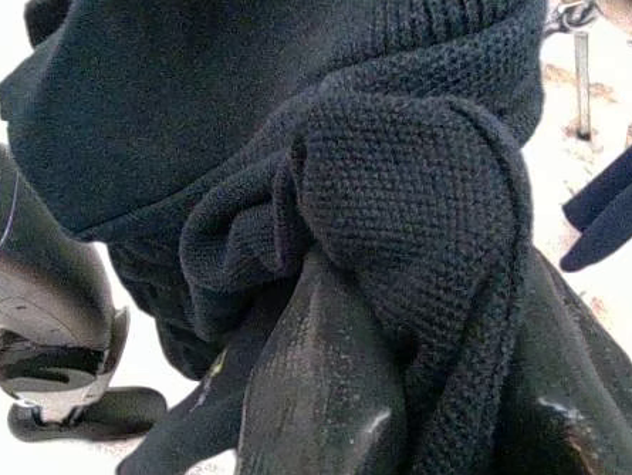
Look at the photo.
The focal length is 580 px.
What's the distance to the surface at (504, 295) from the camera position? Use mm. about 57 millimetres
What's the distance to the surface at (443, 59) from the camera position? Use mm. about 69 millimetres
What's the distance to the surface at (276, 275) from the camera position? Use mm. about 98 millimetres
